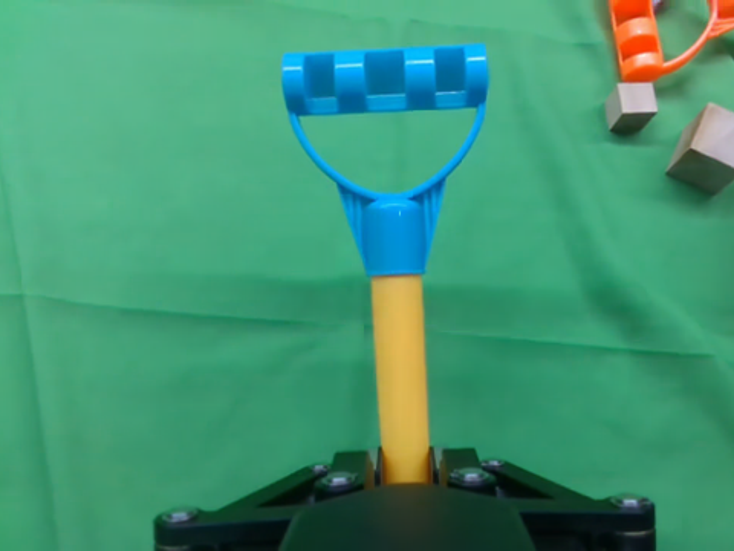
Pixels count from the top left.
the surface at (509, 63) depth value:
39.2 cm
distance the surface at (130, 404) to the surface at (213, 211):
10.1 cm
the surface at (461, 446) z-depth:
32.3 cm
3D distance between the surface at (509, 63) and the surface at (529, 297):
14.0 cm
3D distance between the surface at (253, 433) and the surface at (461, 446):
9.6 cm
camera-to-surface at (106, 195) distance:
35.8 cm
